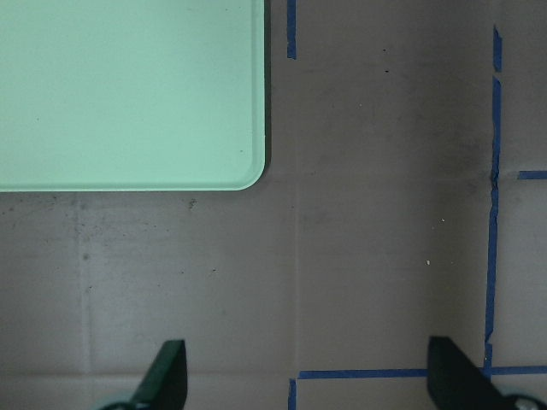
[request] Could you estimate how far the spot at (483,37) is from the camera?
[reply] 0.446 m
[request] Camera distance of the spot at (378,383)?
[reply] 0.471 m
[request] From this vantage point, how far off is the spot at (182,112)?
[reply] 0.445 m
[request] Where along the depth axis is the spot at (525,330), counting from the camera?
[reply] 0.469 m
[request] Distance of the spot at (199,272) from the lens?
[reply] 0.459 m
